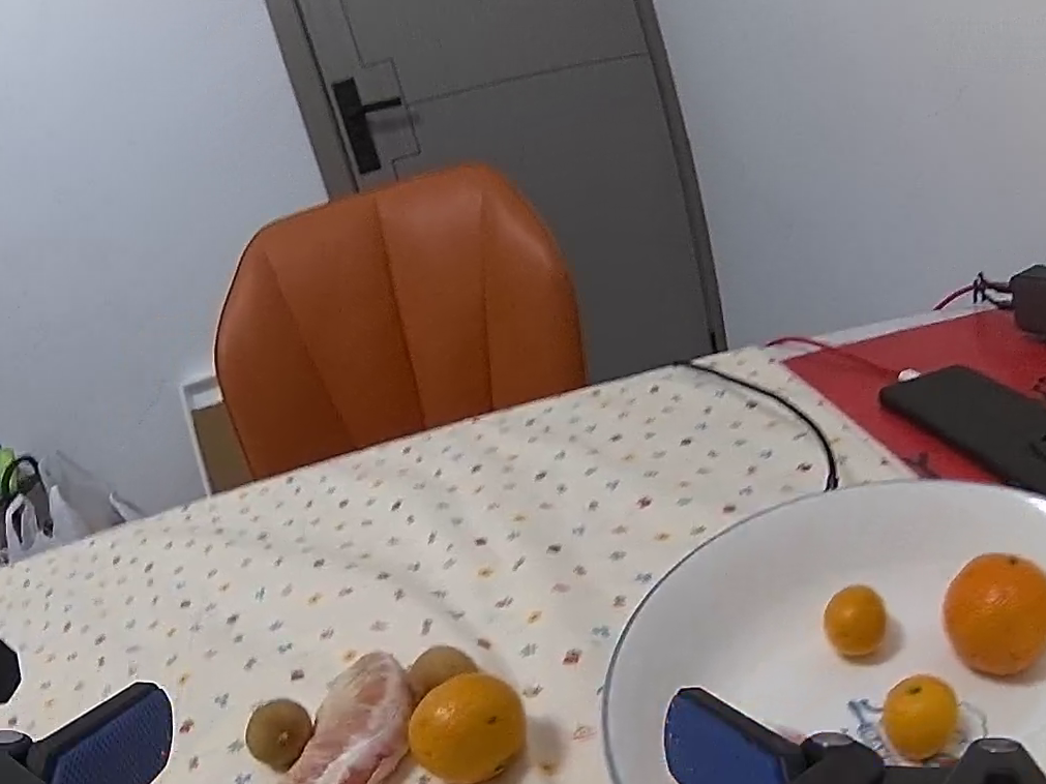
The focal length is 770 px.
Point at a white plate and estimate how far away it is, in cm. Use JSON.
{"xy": [663, 653], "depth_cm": 24.3}
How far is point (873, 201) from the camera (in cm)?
98.6
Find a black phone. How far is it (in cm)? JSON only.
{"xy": [1010, 435], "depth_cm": 31.4}
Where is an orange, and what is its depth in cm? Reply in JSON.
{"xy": [467, 727], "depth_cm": 24.3}
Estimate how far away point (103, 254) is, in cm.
177.5
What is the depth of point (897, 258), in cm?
97.8
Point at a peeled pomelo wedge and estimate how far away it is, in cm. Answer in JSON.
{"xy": [342, 761], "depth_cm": 26.3}
